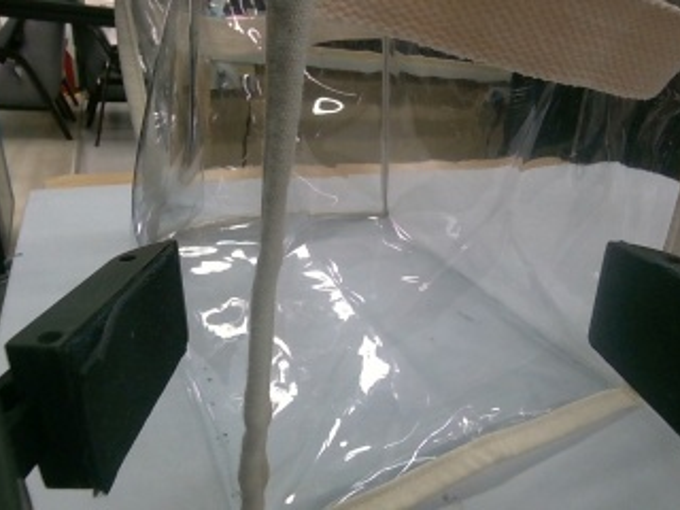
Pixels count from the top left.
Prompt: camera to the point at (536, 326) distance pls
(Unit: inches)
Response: Maybe 11.5 in.

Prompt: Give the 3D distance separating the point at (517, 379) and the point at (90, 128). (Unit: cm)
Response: The distance is about 296.5 cm.

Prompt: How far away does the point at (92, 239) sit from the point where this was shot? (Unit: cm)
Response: It's 32.8 cm away.

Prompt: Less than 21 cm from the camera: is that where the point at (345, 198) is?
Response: no

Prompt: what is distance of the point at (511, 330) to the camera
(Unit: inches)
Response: It's about 11.1 in away.

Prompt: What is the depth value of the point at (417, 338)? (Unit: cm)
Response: Looks like 26.3 cm.

